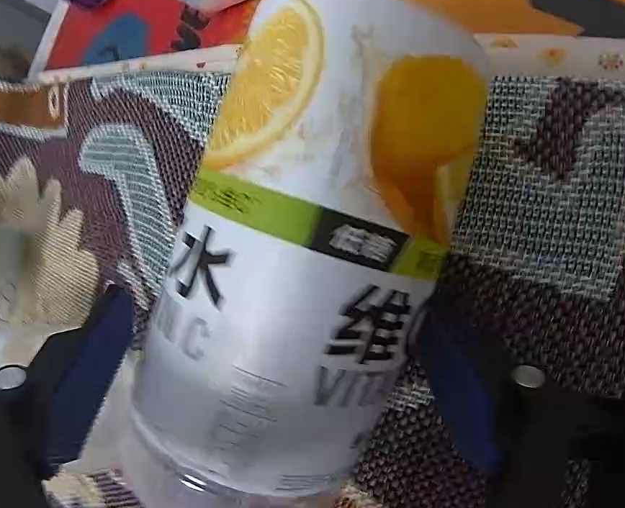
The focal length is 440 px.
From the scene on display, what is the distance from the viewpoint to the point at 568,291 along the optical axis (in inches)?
4.32

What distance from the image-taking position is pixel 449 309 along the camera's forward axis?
100 mm

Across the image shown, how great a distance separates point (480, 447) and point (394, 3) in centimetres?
8.8

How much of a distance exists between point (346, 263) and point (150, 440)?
6.3 cm

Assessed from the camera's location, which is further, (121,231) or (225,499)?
(121,231)

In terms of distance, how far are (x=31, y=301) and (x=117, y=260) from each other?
0.306 ft

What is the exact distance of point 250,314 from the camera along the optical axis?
0.088 metres

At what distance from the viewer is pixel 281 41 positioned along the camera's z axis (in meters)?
0.085

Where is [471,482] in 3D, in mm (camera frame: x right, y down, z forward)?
(50, 72, 117)

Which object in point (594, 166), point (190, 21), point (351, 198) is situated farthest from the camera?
point (190, 21)

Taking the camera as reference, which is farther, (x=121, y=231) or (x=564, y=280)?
(x=121, y=231)

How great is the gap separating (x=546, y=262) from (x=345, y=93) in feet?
0.251

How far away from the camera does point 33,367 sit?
7.5cm

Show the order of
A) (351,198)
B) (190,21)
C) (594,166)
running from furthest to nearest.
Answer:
(190,21) → (594,166) → (351,198)

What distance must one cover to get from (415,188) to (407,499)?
0.335 feet

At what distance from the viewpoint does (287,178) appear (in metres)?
0.085

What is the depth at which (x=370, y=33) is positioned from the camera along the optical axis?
0.257ft

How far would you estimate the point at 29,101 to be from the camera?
267mm

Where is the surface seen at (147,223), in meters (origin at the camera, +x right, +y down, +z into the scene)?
(-0.076, -0.013, 0.196)

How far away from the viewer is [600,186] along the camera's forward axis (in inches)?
4.13

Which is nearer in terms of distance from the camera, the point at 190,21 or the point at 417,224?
the point at 417,224

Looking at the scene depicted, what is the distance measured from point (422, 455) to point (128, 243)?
16.0 centimetres

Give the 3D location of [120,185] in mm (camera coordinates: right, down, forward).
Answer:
(-98, -33, 210)
